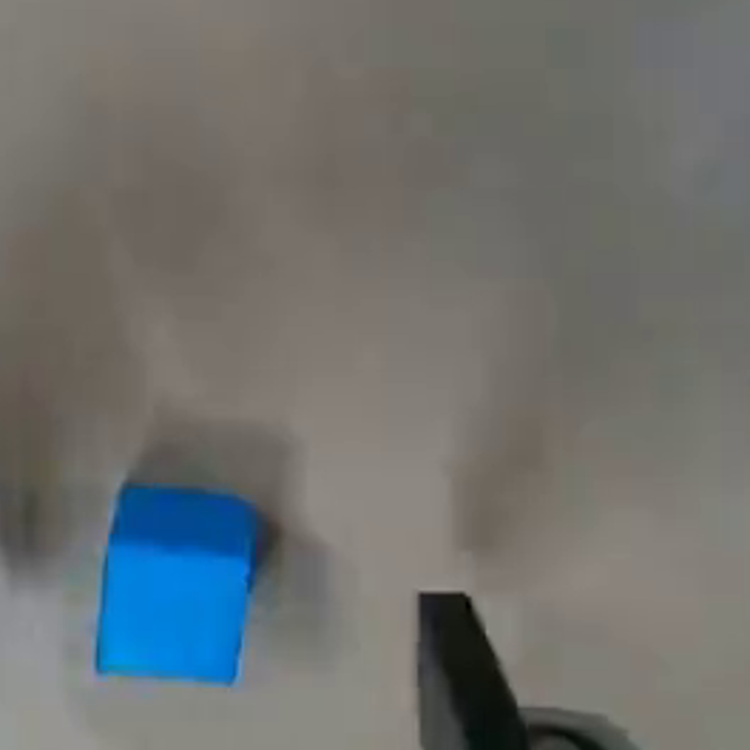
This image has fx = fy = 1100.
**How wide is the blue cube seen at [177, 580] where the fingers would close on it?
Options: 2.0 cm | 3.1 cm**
2.0 cm

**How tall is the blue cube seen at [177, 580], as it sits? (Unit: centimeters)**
1.5 cm.

